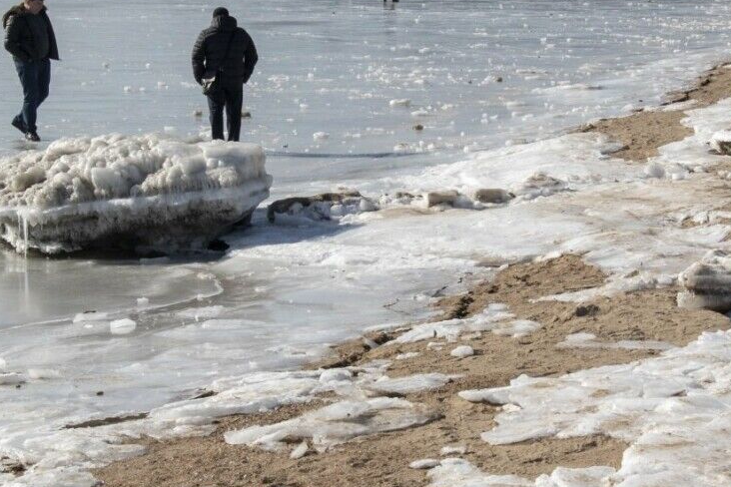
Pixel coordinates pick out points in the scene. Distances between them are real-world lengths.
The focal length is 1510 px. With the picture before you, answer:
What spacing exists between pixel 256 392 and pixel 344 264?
119 inches

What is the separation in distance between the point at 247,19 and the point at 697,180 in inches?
943

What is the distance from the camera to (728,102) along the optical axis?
16969 mm

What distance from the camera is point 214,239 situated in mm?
10816

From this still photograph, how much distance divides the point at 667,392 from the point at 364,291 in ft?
10.2

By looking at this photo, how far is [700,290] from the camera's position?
784 cm

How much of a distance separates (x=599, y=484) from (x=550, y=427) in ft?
2.60

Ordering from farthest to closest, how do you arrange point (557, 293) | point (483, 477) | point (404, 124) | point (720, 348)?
1. point (404, 124)
2. point (557, 293)
3. point (720, 348)
4. point (483, 477)

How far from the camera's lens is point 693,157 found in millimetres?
12953

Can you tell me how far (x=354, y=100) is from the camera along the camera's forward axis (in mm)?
18810

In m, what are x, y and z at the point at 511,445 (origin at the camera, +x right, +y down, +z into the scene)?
(0.57, 0.79, 5.90)

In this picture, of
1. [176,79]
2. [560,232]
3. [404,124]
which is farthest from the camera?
[176,79]

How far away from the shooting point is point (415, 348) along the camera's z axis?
303 inches

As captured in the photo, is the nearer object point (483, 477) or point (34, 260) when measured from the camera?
point (483, 477)

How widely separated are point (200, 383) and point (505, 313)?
1877mm

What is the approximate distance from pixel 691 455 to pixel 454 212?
5927 millimetres

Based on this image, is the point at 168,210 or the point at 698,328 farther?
the point at 168,210

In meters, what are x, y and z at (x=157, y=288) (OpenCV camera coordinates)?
(-1.30, 0.28, 9.54)

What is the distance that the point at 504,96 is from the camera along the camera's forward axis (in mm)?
19195

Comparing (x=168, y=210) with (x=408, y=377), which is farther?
(x=168, y=210)

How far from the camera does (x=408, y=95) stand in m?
19.3

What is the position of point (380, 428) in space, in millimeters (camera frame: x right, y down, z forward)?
(66, 771, 6330)

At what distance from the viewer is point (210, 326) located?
8.48 metres
